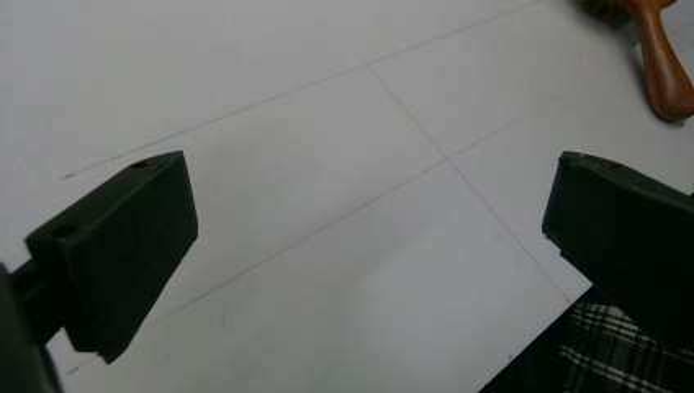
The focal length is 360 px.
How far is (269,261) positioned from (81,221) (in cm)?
12.8

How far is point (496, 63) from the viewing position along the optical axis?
0.923ft

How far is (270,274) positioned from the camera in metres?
0.178

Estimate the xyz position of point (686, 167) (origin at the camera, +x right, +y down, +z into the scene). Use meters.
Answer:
(0.249, -0.021, 0.259)

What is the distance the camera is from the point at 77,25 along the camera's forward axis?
23.3 cm

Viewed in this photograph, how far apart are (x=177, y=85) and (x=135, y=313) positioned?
195 mm

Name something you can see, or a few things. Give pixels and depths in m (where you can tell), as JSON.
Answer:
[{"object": "brush handle", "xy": [663, 69], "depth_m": 0.276}, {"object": "plaid sleeve", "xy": [604, 361]}]

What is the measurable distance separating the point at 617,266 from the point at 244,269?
5.99 inches

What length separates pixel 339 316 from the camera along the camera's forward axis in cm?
17.4

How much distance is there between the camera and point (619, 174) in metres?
0.070

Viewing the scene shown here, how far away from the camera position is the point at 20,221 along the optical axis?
0.170 meters

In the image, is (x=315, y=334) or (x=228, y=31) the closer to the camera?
(x=315, y=334)

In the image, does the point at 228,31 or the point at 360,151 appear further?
the point at 228,31

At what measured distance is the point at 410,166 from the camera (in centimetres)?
22.2

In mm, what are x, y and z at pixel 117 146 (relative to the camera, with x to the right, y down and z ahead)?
(-129, -28, 197)

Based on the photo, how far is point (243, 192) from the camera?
19.7 cm

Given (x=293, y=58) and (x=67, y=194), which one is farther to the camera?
(x=293, y=58)

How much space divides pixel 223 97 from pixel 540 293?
222mm
